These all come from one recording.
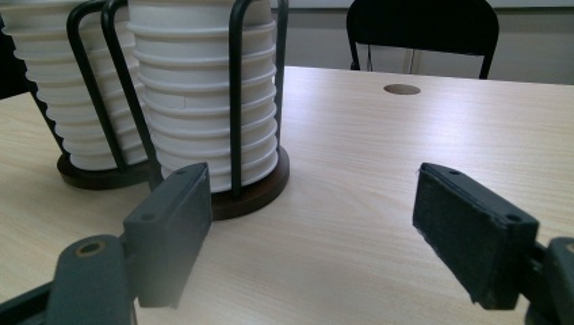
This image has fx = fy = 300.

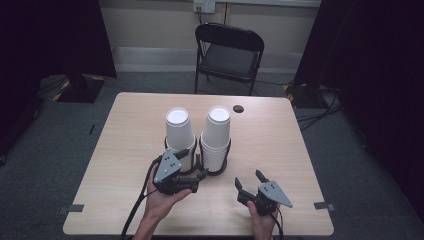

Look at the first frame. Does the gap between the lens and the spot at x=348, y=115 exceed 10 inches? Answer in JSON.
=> {"result": true}
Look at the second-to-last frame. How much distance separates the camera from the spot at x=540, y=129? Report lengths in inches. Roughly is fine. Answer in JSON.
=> {"result_in": 12}
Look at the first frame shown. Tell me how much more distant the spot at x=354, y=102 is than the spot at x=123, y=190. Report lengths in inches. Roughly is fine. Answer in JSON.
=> {"result_in": 6}
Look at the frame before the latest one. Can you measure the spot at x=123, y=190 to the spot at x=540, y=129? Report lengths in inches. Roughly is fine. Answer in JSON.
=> {"result_in": 15}
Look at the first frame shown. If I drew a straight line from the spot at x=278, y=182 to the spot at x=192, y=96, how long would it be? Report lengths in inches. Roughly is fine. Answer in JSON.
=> {"result_in": 3}
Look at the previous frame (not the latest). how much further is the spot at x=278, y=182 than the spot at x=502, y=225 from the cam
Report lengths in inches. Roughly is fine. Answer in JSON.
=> {"result_in": 6}
